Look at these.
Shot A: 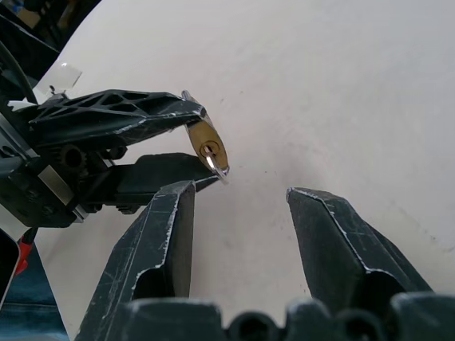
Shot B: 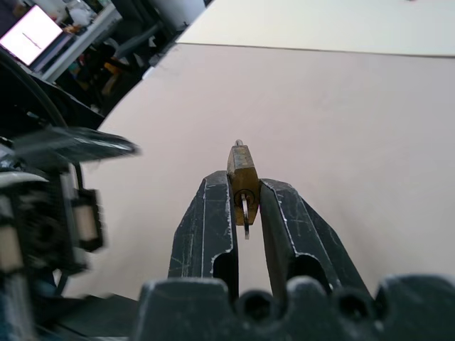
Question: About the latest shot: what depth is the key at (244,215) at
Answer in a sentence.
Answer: I'd estimate 9.7 cm.

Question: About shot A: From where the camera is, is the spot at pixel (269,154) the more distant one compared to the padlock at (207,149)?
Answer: Yes.

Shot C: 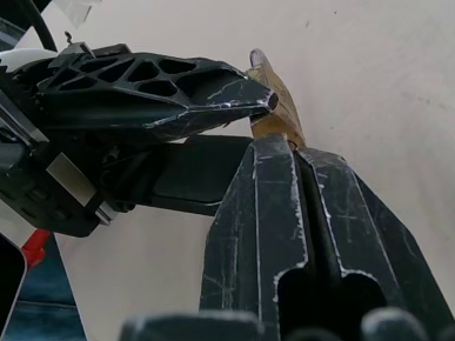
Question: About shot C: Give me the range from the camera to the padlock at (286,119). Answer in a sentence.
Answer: It's 11.6 cm away.

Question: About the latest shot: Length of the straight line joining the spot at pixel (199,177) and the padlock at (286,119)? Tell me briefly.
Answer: About 3.7 cm.

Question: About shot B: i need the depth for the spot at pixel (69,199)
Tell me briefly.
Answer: Around 13.4 cm.

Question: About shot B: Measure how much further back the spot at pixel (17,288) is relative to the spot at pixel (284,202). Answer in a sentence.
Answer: I'd say 4.5 cm.

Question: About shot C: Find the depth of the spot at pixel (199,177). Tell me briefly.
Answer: Estimated at 14.1 cm.

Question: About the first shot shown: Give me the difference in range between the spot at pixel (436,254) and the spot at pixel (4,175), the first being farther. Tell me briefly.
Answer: 2.6 cm, approximately.

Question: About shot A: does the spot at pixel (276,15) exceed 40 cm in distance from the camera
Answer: No.

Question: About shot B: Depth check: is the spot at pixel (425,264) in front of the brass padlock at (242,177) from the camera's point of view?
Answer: No.

